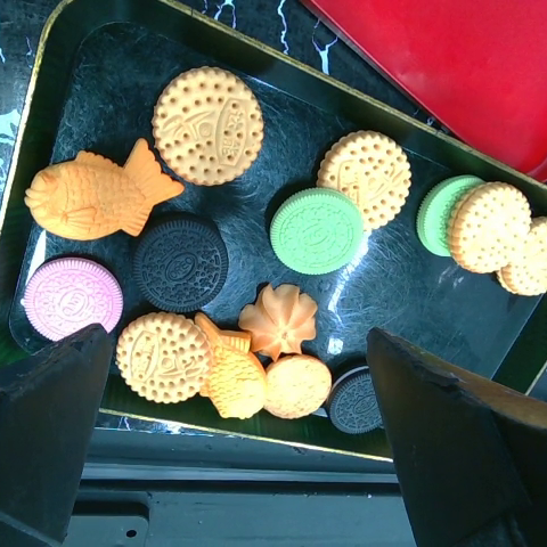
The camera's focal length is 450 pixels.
Where, left or right, would the black tray located at column 109, row 54 be in a top-bottom flipped copy of the picture?

Left.

Which border of the frame, left or right, lies nearest the black tray located at column 109, row 54?

Left.

